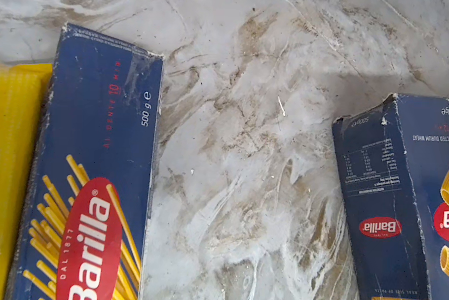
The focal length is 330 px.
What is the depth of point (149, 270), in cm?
23.4
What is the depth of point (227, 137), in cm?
28.2
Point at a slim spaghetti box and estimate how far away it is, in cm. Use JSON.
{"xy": [75, 274], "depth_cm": 18.4}
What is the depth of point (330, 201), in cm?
31.0
